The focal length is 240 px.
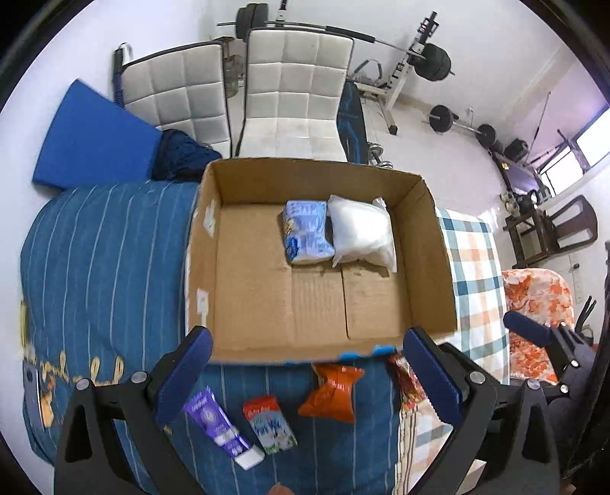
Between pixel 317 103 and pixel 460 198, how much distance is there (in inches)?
53.47

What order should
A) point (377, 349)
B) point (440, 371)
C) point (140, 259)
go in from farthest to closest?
point (140, 259), point (377, 349), point (440, 371)

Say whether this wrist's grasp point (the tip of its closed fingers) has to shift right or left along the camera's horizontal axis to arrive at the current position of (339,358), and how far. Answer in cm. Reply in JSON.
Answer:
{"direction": "right", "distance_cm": 3.6}

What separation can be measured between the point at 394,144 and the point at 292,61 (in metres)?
1.164

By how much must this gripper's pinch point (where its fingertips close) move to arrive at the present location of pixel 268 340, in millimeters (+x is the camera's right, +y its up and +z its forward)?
(-56, -85, 197)

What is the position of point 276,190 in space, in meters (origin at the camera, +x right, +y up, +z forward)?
(-0.048, 0.110, 0.361)

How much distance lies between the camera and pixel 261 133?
839 mm

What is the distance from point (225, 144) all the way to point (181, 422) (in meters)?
0.896

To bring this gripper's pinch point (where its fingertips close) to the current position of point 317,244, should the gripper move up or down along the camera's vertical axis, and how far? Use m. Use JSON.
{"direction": "up", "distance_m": 0.057}

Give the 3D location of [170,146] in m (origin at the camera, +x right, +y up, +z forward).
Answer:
(-0.474, 0.393, 0.648)

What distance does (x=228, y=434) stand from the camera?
0.872 ft

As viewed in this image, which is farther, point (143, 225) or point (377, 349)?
point (143, 225)

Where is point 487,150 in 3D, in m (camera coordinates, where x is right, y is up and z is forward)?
(2.185, 1.318, 1.961)

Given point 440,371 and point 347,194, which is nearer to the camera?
point 440,371

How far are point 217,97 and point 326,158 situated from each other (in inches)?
18.58

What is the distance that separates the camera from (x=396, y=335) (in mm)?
358

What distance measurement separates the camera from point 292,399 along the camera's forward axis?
12.18 inches

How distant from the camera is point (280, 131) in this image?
862 mm

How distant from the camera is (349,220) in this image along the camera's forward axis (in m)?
0.342

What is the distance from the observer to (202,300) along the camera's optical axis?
27.6cm

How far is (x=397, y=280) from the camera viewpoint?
1.272ft

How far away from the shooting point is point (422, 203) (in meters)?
0.345

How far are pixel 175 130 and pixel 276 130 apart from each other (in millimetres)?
412

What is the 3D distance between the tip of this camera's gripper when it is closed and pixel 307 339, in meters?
0.224

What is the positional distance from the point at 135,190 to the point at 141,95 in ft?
1.683

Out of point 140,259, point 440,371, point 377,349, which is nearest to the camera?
point 440,371

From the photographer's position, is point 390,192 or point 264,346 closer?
point 264,346
